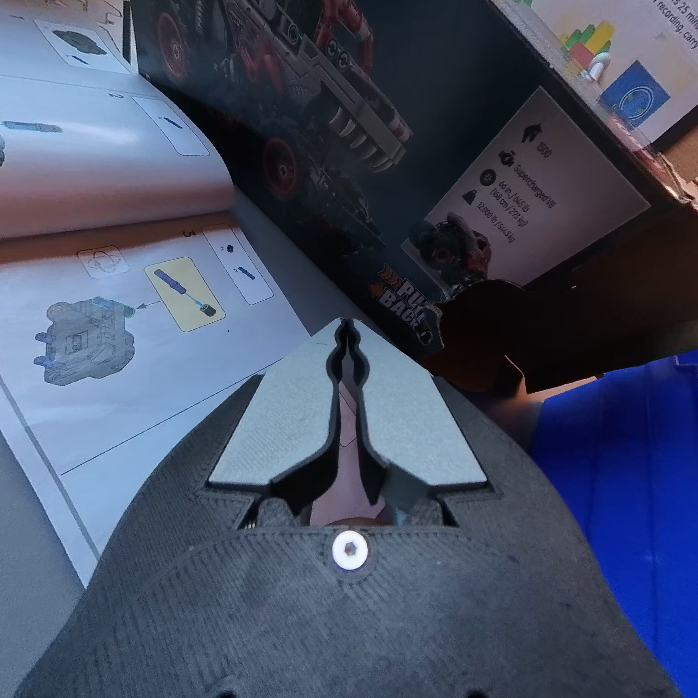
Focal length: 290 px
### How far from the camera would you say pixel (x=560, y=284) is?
The z-distance from the camera to pixel (x=560, y=284) is 0.182m.

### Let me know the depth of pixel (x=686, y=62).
The camera depth at pixel (x=686, y=62) is 0.172m.

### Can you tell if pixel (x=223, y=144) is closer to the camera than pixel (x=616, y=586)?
Nope.

